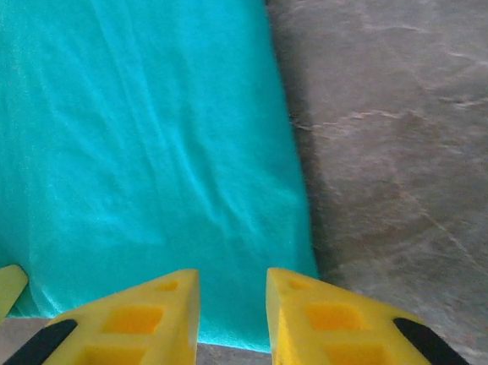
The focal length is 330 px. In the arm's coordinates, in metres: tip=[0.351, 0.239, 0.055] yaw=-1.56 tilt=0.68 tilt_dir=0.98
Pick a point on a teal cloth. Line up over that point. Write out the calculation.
Teal cloth: pixel (129, 157)
Going straight down, the gripper lands at: (279, 250)
Error right in the image: about -0.078 m
Error up in the image: about 0.031 m
Image right, in the arm's axes = (cos(yaw), sin(yaw)) = (cos(-1.56), sin(-1.56)) = (0.011, -1.000)
Image up, in the arm's axes = (-sin(yaw), cos(yaw)) = (1.000, 0.011)
Move = error right * image right + error up * image up = -0.078 * (0.011, -1.000) + 0.031 * (1.000, 0.011) = (0.030, 0.078) m
Goal = tip + move = (0.351, 0.239) + (0.030, 0.078) = (0.381, 0.317) m
Length of the move = sqrt(0.030^2 + 0.078^2) = 0.084 m
Lined up to begin with (within 0.02 m)? 0.084 >= 0.02, so no
